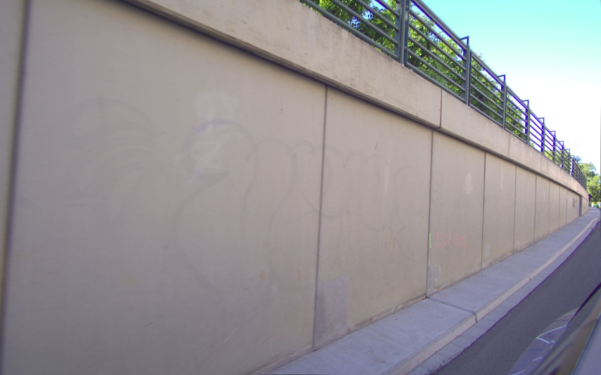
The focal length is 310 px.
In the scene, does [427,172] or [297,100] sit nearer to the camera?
[297,100]

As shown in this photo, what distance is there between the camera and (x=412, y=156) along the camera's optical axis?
3.72 m

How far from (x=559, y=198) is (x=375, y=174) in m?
10.6

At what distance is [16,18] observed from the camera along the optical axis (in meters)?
1.43

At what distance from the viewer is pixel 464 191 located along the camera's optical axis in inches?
186

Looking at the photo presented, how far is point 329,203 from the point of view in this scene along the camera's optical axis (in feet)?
9.17

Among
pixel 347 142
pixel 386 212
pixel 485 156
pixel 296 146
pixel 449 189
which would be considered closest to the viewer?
pixel 296 146

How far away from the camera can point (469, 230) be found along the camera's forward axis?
4844 mm

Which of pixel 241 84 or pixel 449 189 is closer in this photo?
pixel 241 84

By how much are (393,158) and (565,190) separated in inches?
450

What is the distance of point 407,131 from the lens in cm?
364

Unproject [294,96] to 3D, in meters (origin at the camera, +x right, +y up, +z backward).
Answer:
(-0.02, 0.68, -2.52)

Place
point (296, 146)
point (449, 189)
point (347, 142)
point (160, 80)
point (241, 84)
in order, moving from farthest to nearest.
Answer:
point (449, 189), point (347, 142), point (296, 146), point (241, 84), point (160, 80)

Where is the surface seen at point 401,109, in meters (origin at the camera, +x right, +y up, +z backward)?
(1.16, 0.79, -3.44)

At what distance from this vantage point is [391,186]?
342 centimetres

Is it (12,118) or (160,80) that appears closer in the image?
(12,118)

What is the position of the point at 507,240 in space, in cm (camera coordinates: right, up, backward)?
(421, -108, -620)

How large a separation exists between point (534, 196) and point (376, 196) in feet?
21.6

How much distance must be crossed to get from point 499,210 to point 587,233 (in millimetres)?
7208

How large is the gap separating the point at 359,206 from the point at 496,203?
4.01 meters

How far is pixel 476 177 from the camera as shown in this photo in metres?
5.05

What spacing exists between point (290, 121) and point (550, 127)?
1032cm

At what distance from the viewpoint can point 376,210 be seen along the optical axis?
128 inches
